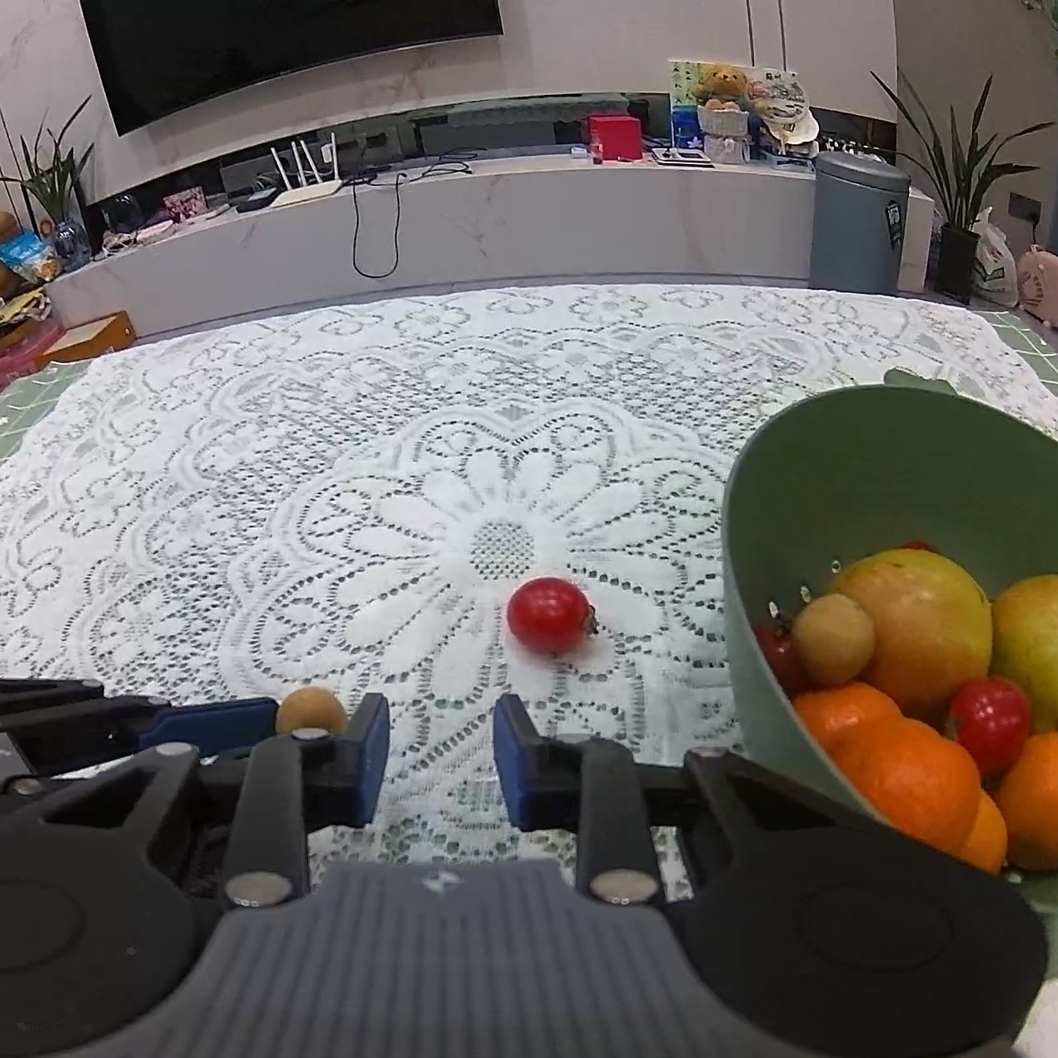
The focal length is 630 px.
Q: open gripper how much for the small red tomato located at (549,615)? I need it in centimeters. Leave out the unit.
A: 3.0
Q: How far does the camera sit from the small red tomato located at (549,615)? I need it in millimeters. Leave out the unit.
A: 223
